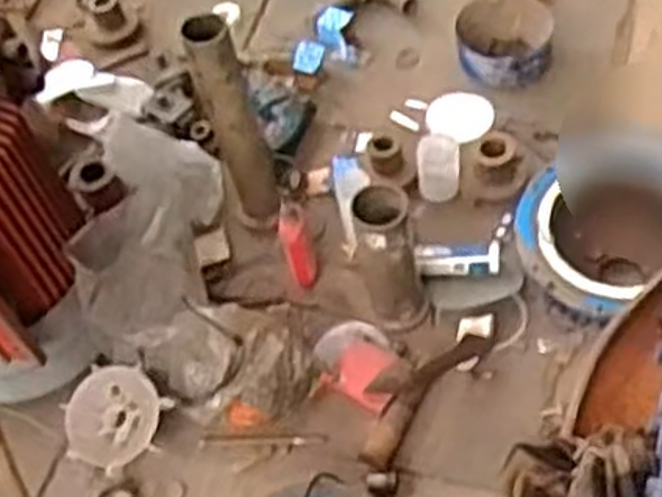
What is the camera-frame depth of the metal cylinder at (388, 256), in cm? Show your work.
Edges: (372, 183), (398, 330)
True span across the line of sight: about 24.1 cm
Span in the image = sqrt((398 - 372)^2 + (330 - 183)^2) = 149 px
Focal length: about 1060 px
Depth = focal length * true span / span in the image = 1060 * 24.1 / 149 = 171.4 cm
